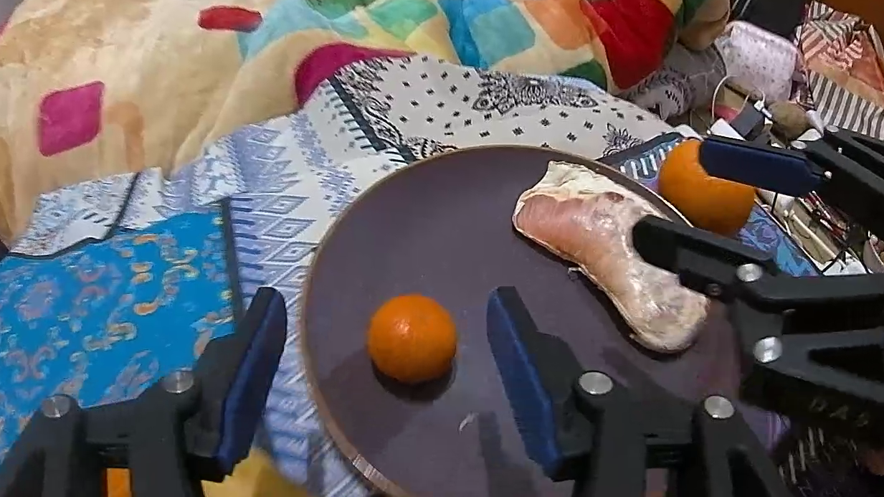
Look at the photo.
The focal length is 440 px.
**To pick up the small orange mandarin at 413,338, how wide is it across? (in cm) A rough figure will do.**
I'd say 3 centimeters.

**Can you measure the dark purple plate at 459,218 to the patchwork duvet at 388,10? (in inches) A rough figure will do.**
Estimated: 15 inches.

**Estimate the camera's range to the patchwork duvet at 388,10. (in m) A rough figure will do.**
0.53 meters.

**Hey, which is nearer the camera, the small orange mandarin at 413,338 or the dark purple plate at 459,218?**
Going with the small orange mandarin.

